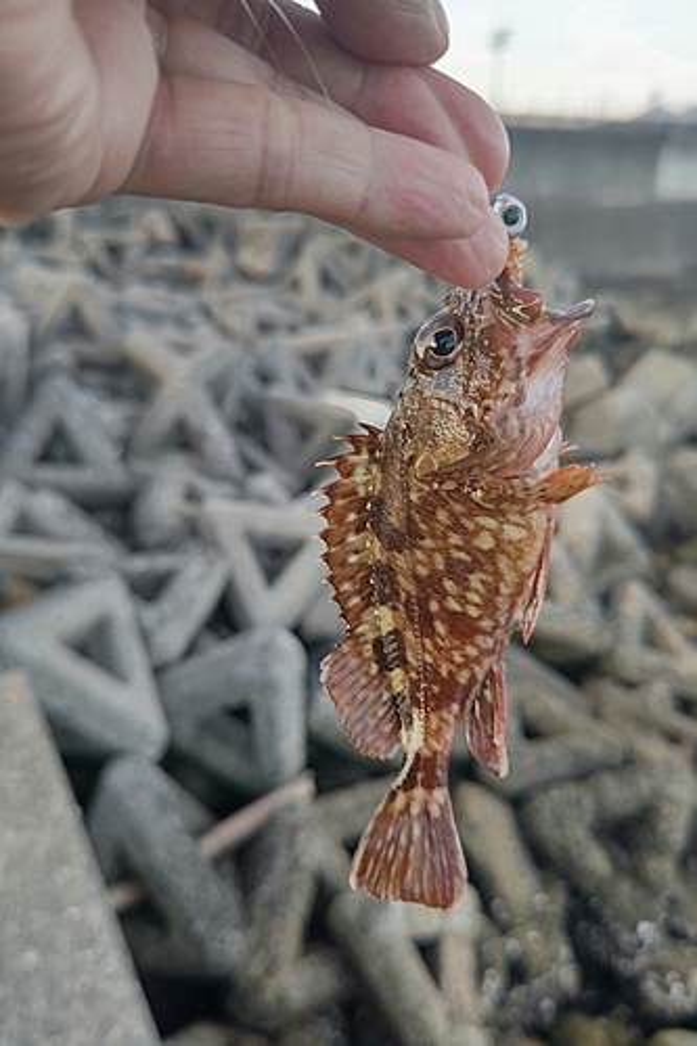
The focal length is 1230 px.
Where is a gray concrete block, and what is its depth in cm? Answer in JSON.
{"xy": [166, 873], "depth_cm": 459.3}
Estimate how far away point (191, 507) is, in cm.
651.4
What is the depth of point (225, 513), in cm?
639.1
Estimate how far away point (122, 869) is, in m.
4.801
